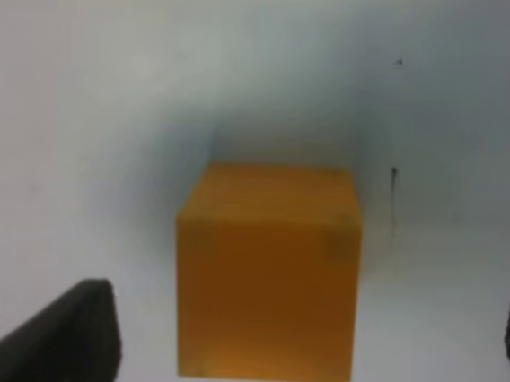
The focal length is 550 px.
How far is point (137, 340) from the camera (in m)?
0.164
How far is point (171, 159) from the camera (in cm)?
15.0
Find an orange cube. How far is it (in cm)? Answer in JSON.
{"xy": [270, 234], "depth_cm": 11.2}
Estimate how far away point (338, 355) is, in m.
0.116
